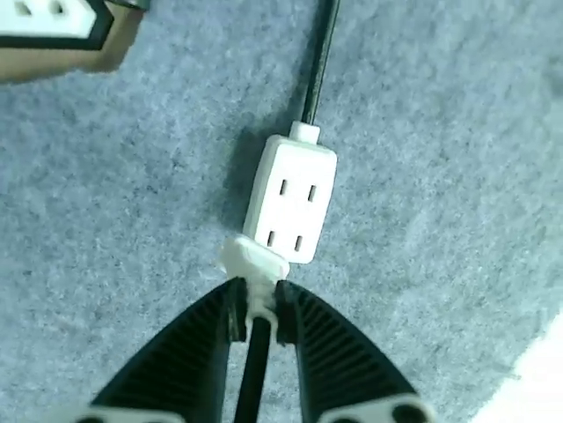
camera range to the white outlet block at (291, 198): 16.0 cm
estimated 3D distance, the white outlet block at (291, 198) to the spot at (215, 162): 3.6 cm
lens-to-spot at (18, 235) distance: 16.0 cm
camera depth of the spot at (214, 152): 16.5 cm
